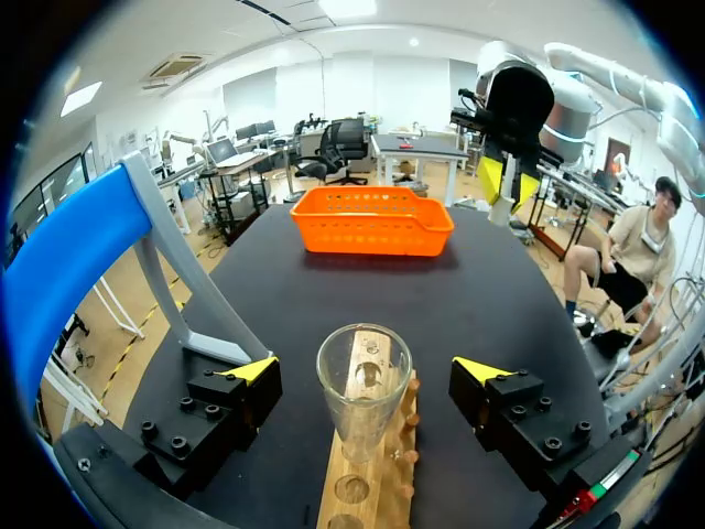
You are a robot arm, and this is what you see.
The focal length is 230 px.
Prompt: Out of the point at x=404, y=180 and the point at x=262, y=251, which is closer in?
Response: From the camera's viewpoint, the closer of the point at x=404, y=180 and the point at x=262, y=251 is the point at x=262, y=251.

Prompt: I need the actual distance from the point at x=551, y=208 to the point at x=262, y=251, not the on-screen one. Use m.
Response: The distance separating the point at x=551, y=208 and the point at x=262, y=251 is roughly 4.19 m.

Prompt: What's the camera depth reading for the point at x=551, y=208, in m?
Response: From where the picture was taken, the point at x=551, y=208 is about 2.82 m away.

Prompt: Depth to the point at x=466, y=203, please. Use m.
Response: The z-distance from the camera to the point at x=466, y=203 is 2.22 m.

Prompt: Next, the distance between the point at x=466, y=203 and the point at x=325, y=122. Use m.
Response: The estimated distance from the point at x=325, y=122 to the point at x=466, y=203 is 3.28 m.

